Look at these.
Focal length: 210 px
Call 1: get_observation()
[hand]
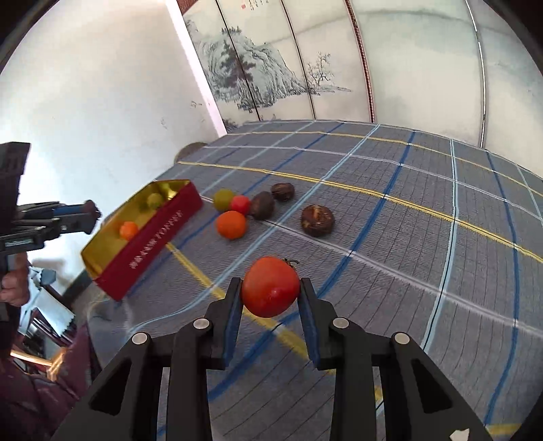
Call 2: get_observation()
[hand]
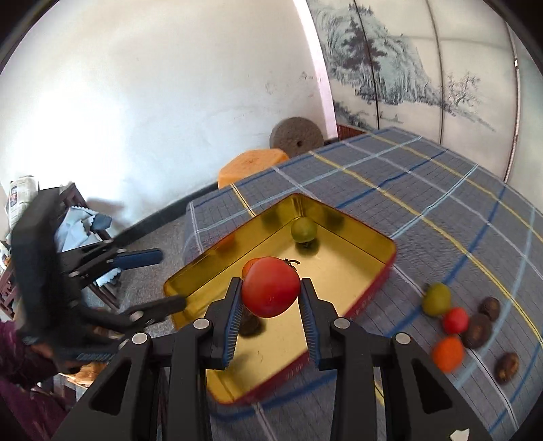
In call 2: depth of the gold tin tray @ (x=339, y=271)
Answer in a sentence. It's roughly 24.9 cm from the lens.
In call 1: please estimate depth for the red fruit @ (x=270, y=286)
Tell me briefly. Roughly 9.9 cm from the viewpoint.
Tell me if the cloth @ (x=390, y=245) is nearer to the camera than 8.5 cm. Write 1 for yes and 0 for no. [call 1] 0
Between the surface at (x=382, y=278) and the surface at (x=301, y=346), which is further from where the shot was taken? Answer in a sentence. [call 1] That's the surface at (x=382, y=278).
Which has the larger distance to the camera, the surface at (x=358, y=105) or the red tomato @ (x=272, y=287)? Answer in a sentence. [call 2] It's the surface at (x=358, y=105).
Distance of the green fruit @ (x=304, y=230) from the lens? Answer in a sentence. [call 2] It's roughly 27.7 cm from the lens.
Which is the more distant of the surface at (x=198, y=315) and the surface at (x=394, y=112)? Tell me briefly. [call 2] Farther: the surface at (x=394, y=112)
